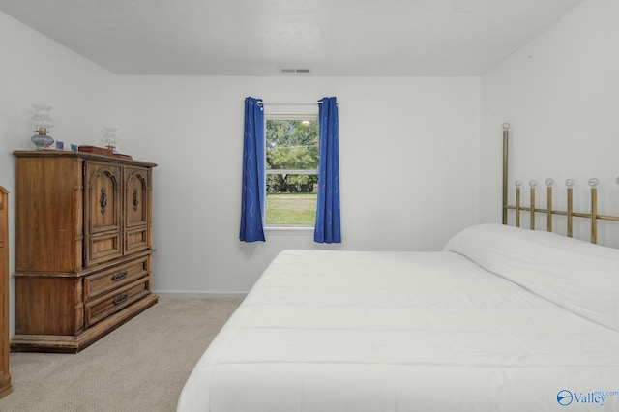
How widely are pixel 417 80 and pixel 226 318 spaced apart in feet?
10.4

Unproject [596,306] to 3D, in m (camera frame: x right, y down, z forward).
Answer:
(1.13, 0.39, 1.35)

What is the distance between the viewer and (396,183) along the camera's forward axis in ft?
12.4

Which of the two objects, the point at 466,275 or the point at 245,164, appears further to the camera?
the point at 245,164

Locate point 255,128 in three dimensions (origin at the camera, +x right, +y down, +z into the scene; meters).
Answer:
(-0.58, -0.84, 3.71)

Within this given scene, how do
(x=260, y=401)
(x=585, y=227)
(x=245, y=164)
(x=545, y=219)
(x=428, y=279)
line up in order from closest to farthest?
1. (x=260, y=401)
2. (x=428, y=279)
3. (x=585, y=227)
4. (x=545, y=219)
5. (x=245, y=164)

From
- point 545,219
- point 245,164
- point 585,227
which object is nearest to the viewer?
point 585,227

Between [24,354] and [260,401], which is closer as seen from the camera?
[260,401]

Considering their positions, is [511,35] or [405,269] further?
[511,35]

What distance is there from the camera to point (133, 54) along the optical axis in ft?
10.6

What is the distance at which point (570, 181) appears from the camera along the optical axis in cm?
225

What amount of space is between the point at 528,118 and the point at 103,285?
3798mm

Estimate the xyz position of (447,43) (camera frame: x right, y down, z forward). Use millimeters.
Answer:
(1180, -1395, 2932)

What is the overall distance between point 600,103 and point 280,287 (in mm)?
2269

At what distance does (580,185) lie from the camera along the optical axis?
7.57ft

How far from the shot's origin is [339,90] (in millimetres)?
3777

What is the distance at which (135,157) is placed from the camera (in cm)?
381

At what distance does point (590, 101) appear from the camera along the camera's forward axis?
222cm

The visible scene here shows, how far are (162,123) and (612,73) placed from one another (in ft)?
12.7

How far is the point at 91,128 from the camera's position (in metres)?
3.45

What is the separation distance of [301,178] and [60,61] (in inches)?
98.9

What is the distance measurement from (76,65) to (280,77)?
1950 millimetres

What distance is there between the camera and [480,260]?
90.1 inches
